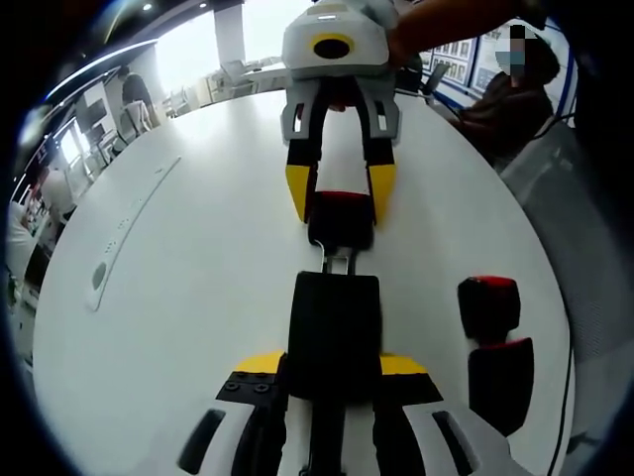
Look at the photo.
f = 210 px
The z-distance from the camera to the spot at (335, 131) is 12.0 inches.
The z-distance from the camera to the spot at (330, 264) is 6.5 inches.
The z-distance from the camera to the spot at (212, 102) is 104.7 inches.
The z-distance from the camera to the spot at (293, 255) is 6.8 inches.
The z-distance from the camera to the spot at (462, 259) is 6.6 inches.
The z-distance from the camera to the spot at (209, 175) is 9.8 inches.
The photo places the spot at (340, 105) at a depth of 6.8 inches.
